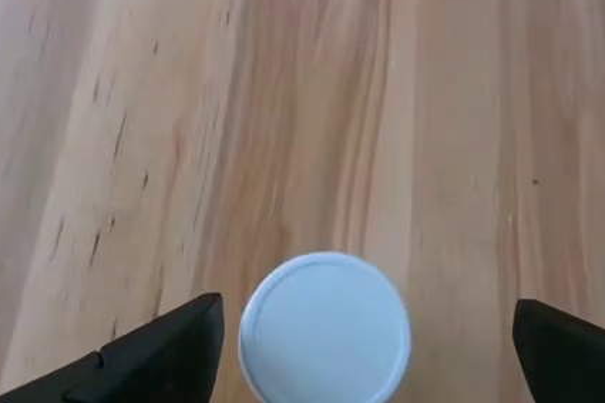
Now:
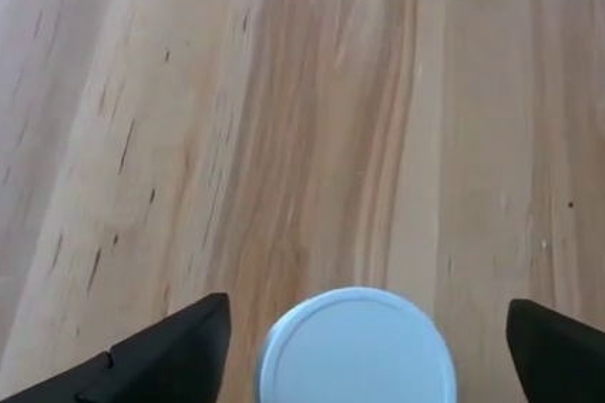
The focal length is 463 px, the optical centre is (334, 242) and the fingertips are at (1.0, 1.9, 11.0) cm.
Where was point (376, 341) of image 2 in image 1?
[343, 297]
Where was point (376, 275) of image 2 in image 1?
[354, 249]
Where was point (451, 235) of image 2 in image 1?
[424, 211]
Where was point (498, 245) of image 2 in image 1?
[467, 220]
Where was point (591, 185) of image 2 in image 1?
[554, 164]
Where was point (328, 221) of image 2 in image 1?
[309, 201]
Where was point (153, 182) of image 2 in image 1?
[146, 169]
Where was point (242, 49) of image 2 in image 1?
[226, 41]
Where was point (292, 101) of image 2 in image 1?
[274, 90]
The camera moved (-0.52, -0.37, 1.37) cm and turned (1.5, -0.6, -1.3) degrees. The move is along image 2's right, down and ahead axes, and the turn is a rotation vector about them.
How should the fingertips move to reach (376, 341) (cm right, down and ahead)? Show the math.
Same point in image 1: (343, 297)
Lens distortion: small
Without the rotation = (343, 297) rotated by (-1.5, 0.6, 1.3) degrees = (346, 310)
Parallax in y = 310 - 341 = -31 px
Pixels from centre = 310 - 242 = 68 px
Depth = (focal length * move down - pixels from centre * move ahead) / parallax = (463 * (-0.37) - 68 * 1.37) / (-31) = (-171.31 - 93.16) / (-31) = -264.47 / (-31) = 8.5 cm
Right of the camera = (x - centre x) * depth / focal length = (376 - 334) * 8.5 / 463 = 0.8 cm
Down from the camera = (y - centre y) * depth / focal length = (341 - 242) * 8.5 / 463 = 1.8 cm
Offset = (right, down, depth) - fingertips = (0.8, 1.8, 8.5) - (1.0, 1.9, 11.0) = (-0.2, -0.1, -2.5) cm
Between the fingers? yes
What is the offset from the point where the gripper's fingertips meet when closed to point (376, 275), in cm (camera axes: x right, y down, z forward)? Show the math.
Same point in image 1: (354, 249)
Lens distortion: small
Without the rotation = (354, 249) rotated by (-1.5, 0.6, 1.3) degrees = (359, 262)
Parallax in x = 359 - 376 = -17 px
Pixels from centre = 359 - 334 = 25 px
Depth = (focal length * move right - pixels from centre * move ahead) / parallax = (463 * (-0.52) - 25 * 1.37) / (-17) = (-240.76 - 34.25) / (-17) = -275.01 / (-17) = 16.2 cm
Right of the camera = (x - centre x) * depth / focal length = (376 - 334) * 16.2 / 463 = 1.5 cm
Down from the camera = (y - centre y) * depth / focal length = (275 - 242) * 16.2 / 463 = 1.2 cm
Offset = (right, down, depth) - fingertips = (1.5, 1.2, 16.2) - (1.0, 1.9, 11.0) = (0.5, -0.7, 5.2) cm
Between the fingers? no
